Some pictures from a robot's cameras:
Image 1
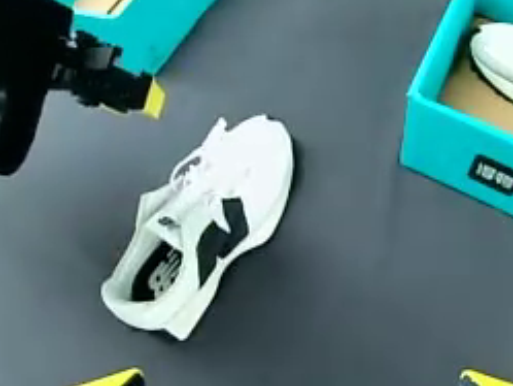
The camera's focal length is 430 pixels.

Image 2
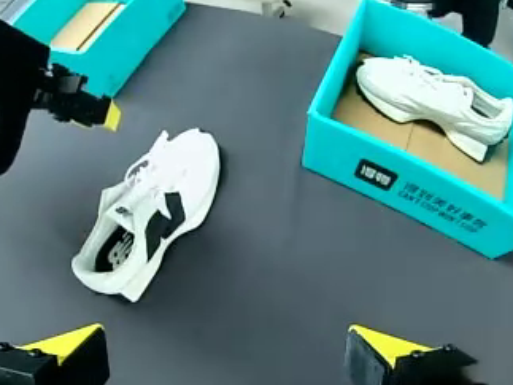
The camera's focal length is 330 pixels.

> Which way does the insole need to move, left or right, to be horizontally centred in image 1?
right
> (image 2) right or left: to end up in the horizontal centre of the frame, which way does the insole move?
right
